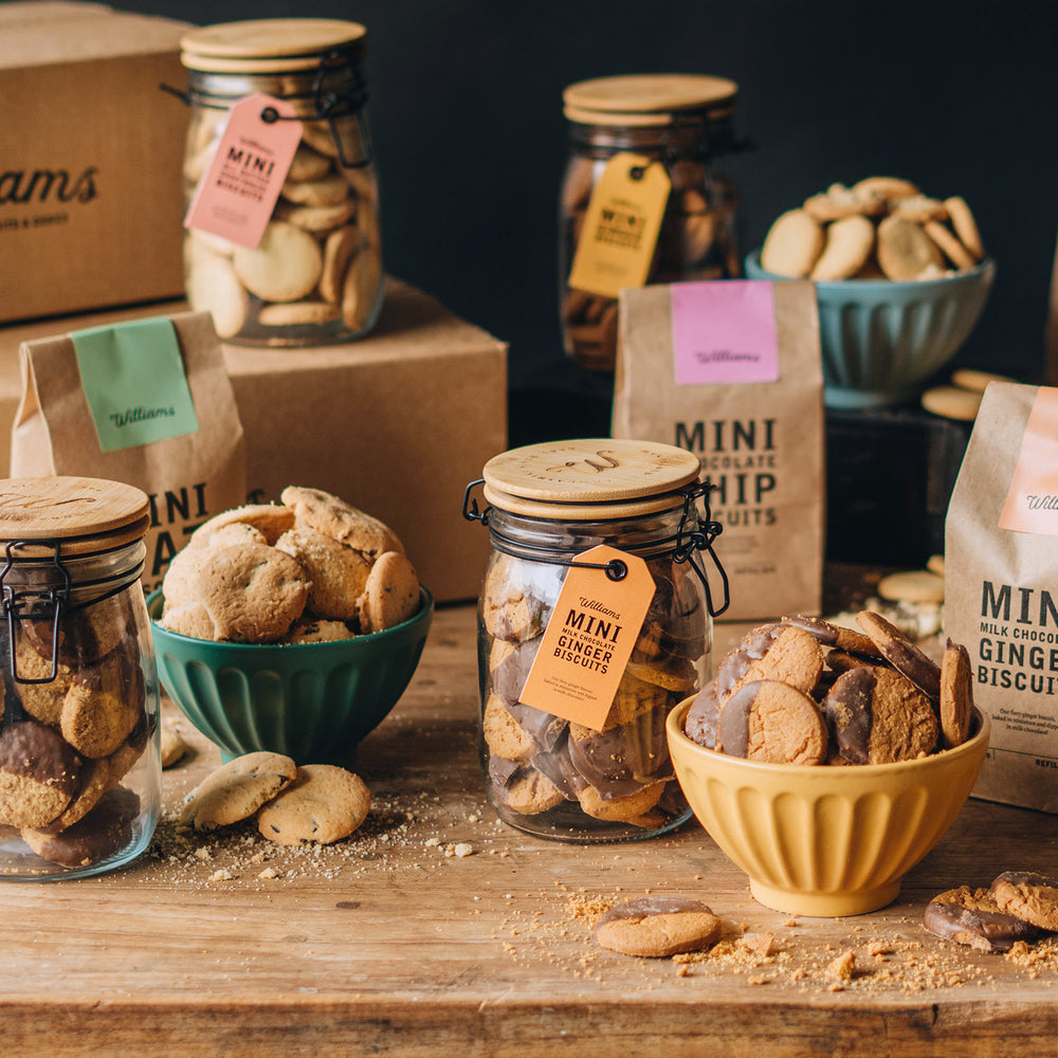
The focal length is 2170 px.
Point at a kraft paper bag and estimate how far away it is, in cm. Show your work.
Position in the image: (739, 422)
Edge pixels: (691, 283), (802, 613)
Apparent span = √((802 - 691)² + (613 - 283)²) = 348 px
True span ≈ 18.8 cm
Depth = focal length · true span / apparent span = 2170 · 18.8 / 348 = 117.2 cm
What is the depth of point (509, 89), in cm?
143.2
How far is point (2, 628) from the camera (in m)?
0.888
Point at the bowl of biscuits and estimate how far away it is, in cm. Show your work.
Position in the image: (828, 760)
Edge pixels: (708, 830), (971, 674)
Apparent span = √((971 - 708)² + (830 - 674)²) = 306 px
True span ≈ 12.0 cm
Depth = focal length · true span / apparent span = 2170 · 12.0 / 306 = 85.1 cm
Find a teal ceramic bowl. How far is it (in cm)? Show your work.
Position in the image: (289, 688)
Edge pixels: (166, 692), (409, 681)
Apparent span = √((409 - 166)² + (692 - 681)²) = 243 px
True span ≈ 11.0 cm
Depth = focal length · true span / apparent span = 2170 · 11.0 / 243 = 98.2 cm
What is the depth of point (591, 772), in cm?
91.7
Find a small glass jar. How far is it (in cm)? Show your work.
Position in the image: (524, 602)
Edge pixels: (581, 840), (600, 440)
Apparent span = √((600 - 581)² + (840 - 440)²) = 400 px
True span ≈ 17.1 cm
Depth = focal length · true span / apparent span = 2170 · 17.1 / 400 = 92.8 cm
